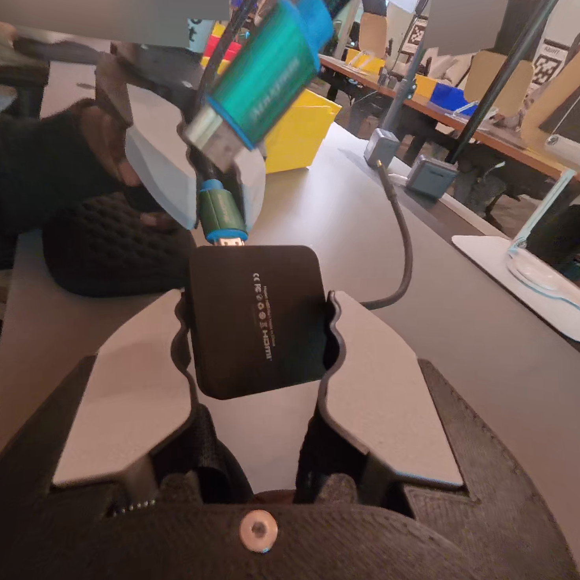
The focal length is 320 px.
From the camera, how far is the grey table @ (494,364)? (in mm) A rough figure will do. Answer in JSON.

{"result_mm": 340}

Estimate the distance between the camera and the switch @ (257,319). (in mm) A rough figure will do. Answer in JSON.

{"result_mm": 124}

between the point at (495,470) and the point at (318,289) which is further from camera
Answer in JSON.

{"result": "point at (318,289)"}

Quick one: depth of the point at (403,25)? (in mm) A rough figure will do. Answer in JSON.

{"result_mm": 3532}

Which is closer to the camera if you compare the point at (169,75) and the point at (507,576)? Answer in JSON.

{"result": "point at (507,576)"}

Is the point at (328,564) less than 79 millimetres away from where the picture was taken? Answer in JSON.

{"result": true}

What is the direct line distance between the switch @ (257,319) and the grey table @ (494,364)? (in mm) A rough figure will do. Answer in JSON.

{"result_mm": 313}

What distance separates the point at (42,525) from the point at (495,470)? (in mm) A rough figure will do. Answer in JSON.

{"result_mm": 84}

